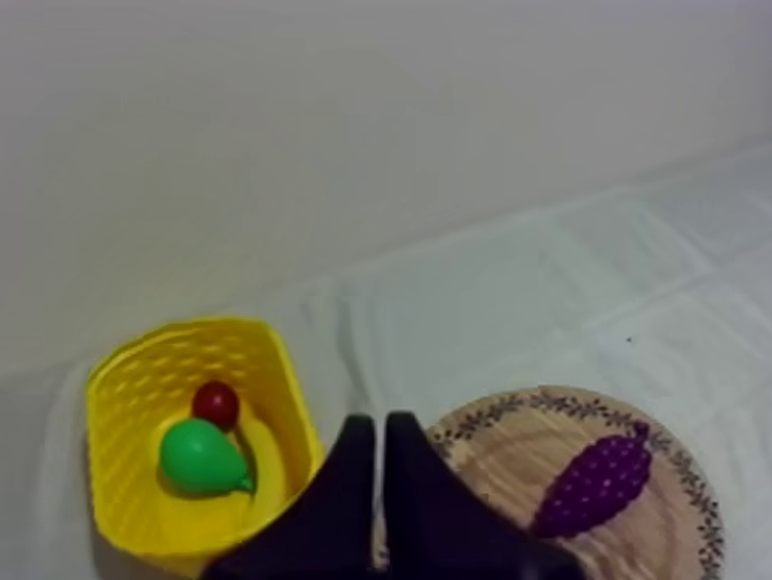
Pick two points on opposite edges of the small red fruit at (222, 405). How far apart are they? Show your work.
Physical span ≈ 4.7 cm
Endpoints: (196, 393), (238, 413)
Span in the image = sqrt((238 - 196)^2 + (413 - 393)^2) = 47 px
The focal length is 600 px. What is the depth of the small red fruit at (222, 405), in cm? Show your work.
Distance from the camera = focal length * physical span / span in the image = 600 * 4.7 / 47 = 60.0 cm
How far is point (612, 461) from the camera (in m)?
0.510
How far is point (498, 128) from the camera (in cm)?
70.8
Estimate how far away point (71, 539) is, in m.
0.526
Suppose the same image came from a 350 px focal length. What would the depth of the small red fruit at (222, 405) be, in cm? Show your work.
Distance from the camera = focal length * physical span / span in the image = 350 * 4.7 / 47 = 35.0 cm
